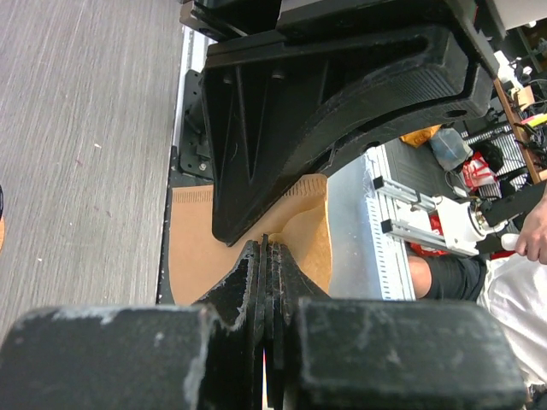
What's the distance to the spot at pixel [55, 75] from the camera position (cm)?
About 43.0 cm.
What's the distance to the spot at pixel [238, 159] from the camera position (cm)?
About 14.7 cm.
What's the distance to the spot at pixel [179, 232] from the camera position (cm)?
About 18.8 cm.
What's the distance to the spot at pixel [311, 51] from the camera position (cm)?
About 10.3 cm.
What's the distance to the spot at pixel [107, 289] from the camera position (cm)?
About 38.1 cm.
